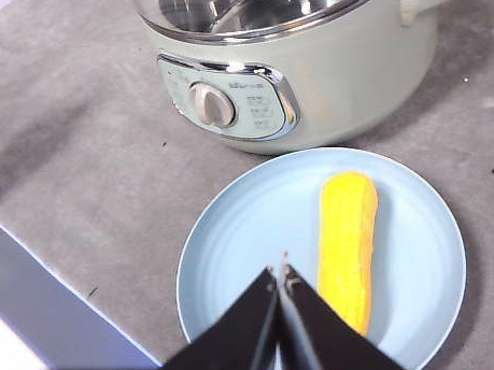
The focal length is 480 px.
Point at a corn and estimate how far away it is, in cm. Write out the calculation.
Pixel: (349, 201)
Endpoints: (320, 250), (371, 254)
Apparent size = √((371 - 320)² + (254 - 250)²) = 51 px
Real size ≈ 3.4 cm
Depth = focal length · real size / apparent size = 480 · 3.4 / 51 = 32.0 cm
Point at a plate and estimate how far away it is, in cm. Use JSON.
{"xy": [265, 215], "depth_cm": 38.9}
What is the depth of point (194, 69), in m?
0.35
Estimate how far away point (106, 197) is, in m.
0.45
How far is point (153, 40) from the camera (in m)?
0.37
